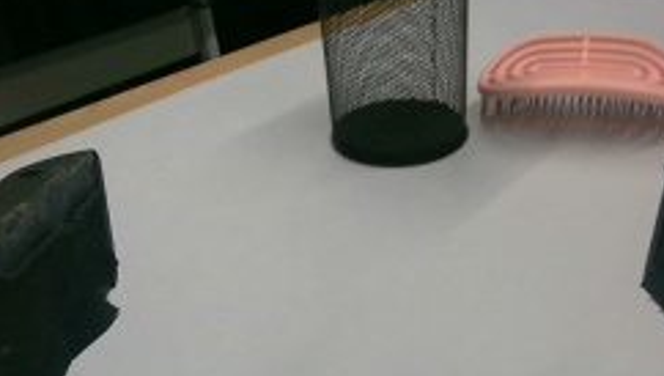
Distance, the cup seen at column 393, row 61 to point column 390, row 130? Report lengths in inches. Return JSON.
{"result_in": 1.5}
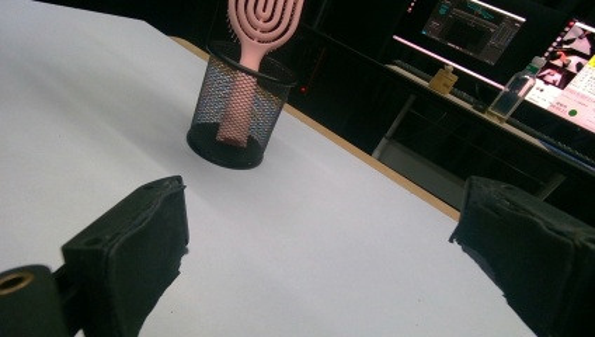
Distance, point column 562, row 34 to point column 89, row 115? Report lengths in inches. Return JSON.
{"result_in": 67.6}
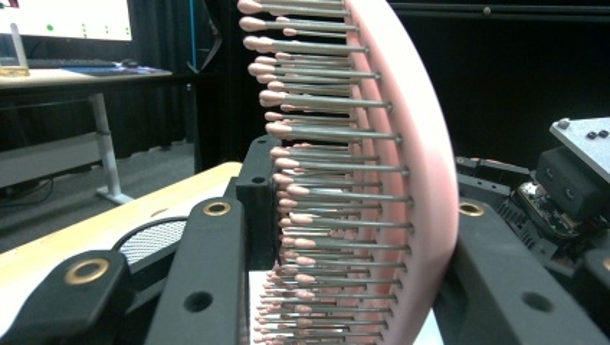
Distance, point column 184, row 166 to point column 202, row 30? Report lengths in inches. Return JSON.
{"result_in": 40.4}
